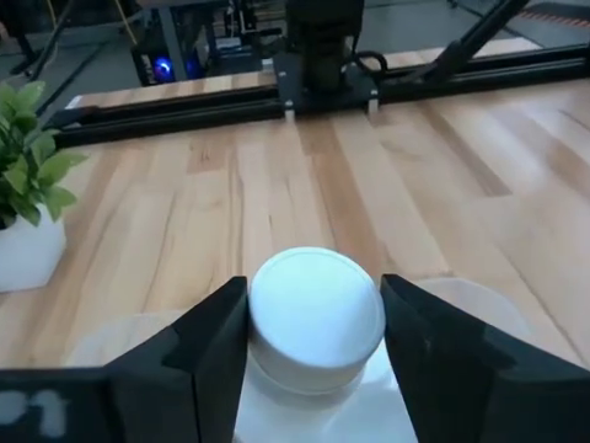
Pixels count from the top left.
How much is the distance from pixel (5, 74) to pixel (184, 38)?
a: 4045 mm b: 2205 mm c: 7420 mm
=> b
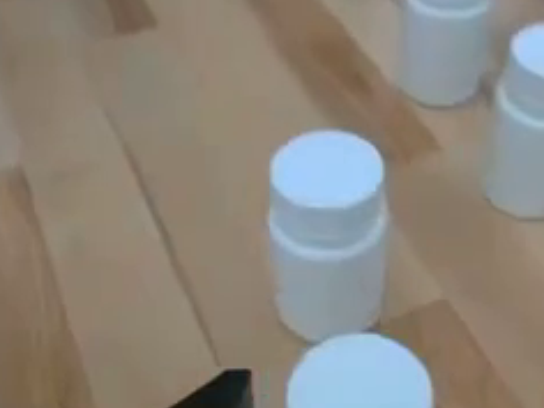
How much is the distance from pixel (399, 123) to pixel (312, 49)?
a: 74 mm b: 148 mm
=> a
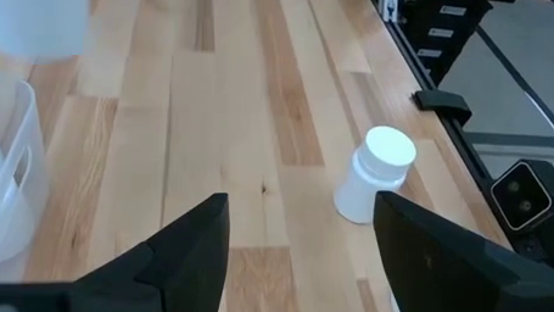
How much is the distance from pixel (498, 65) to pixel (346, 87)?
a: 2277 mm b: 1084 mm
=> a
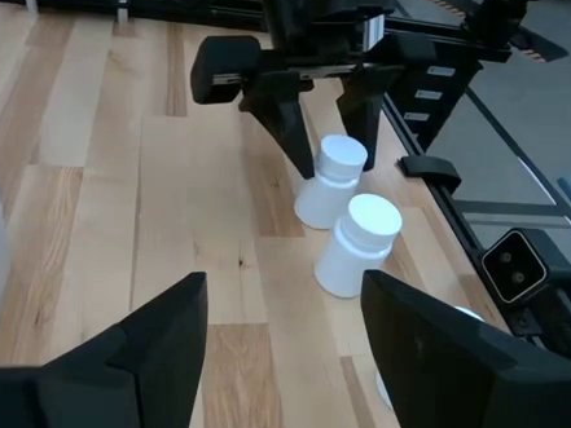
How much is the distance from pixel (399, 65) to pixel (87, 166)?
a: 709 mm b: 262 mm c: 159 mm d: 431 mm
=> b
